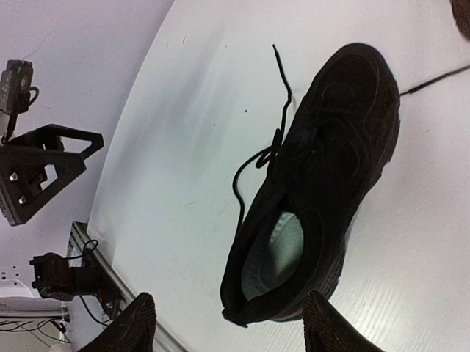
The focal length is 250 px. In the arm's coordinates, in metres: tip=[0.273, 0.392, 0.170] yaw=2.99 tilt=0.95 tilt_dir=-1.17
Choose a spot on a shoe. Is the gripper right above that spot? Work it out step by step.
Shoe: pixel (286, 254)
Going straight down, the gripper lands at: (309, 278)
Offset right in the image ≈ -0.017 m
Offset up in the image ≈ 0.018 m
Image right, in the arm's axes = (cos(yaw), sin(yaw)) = (cos(2.99), sin(2.99)) = (-0.989, 0.151)
Image up, in the arm's axes = (-sin(yaw), cos(yaw)) = (-0.151, -0.989)
Move = offset right · image right + offset up · image up = -0.017 · (-0.989, 0.151) + 0.018 · (-0.151, -0.989) = (0.014, -0.020) m
New position = tip + move = (0.273, 0.392) + (0.014, -0.020) = (0.287, 0.372) m
Distance to move = √(0.014² + (-0.020)²) = 0.024 m
Lined up (within 0.02 m)? 0.024 ≥ 0.02, so no
